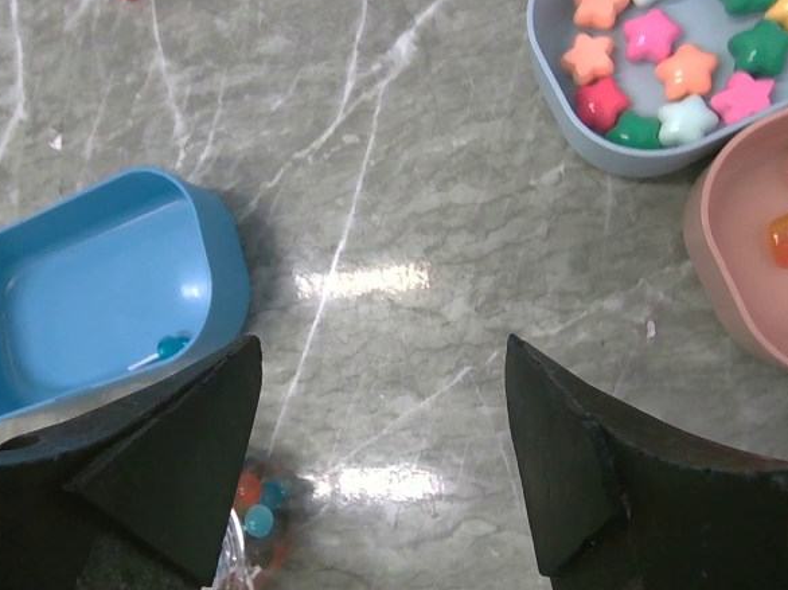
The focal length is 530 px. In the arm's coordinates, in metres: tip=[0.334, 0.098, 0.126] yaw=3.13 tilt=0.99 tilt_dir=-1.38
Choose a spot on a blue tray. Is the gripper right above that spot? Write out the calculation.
Blue tray: pixel (73, 292)
Spot straight below the gripper: (459, 344)
Gap right in the image ≈ -0.234 m
Gap up in the image ≈ 0.029 m
Image right, in the arm's axes = (cos(yaw), sin(yaw)) = (cos(3.13), sin(3.13)) = (-1.000, 0.012)
Image up, in the arm's axes = (-sin(yaw), cos(yaw)) = (-0.012, -1.000)
Move = gap right × image right + gap up × image up = -0.234 × (-1.000, 0.012) + 0.029 × (-0.012, -1.000) = (0.234, -0.032) m
Target = tip + move = (0.334, 0.098) + (0.234, -0.032) = (0.568, 0.066) m
Length of the move = √(0.234² + (-0.032)²) = 0.236 m
Lined up (within 0.02 m)? 0.236 ≥ 0.02, so no
